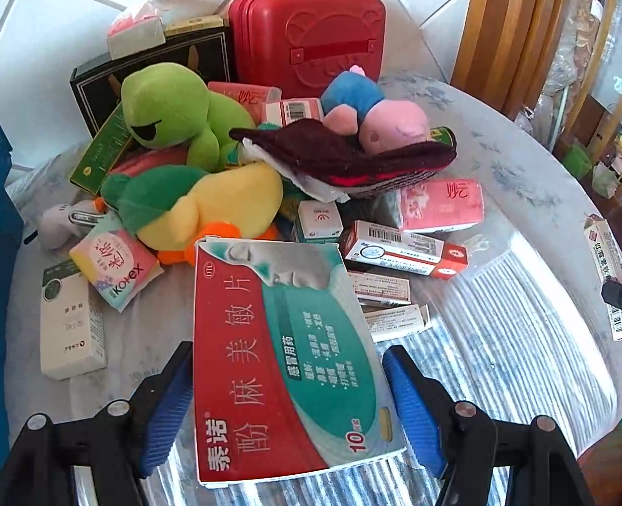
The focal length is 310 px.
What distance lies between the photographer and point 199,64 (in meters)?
0.444

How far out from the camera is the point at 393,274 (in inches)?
13.73

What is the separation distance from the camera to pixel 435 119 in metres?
0.610

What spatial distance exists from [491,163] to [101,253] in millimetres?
680

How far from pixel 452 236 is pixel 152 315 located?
409 millimetres

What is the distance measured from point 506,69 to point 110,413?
119.1 cm

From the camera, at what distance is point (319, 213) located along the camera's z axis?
1.006ft

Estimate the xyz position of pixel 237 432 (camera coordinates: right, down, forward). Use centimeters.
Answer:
(-2.2, 5.5, 7.9)

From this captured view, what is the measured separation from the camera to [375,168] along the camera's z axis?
0.833 feet

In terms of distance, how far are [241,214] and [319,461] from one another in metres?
0.226

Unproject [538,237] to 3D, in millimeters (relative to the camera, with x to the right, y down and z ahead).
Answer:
(401, -32, 425)

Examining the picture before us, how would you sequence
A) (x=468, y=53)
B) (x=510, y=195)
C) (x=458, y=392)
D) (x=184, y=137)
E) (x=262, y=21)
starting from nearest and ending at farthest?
(x=458, y=392) → (x=184, y=137) → (x=262, y=21) → (x=510, y=195) → (x=468, y=53)

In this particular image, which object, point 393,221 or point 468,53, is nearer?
point 393,221

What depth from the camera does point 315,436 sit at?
84mm

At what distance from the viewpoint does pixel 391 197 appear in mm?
319

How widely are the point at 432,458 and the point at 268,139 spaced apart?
0.272 m

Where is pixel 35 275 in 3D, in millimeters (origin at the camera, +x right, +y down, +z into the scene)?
(-421, 28, 325)

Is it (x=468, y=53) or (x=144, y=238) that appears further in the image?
(x=468, y=53)

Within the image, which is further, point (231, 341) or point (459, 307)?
point (459, 307)

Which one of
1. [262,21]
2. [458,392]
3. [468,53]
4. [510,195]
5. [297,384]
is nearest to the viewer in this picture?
[297,384]

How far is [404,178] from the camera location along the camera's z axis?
0.274 m

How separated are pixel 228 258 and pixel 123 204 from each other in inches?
8.57

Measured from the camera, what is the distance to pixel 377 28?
498mm
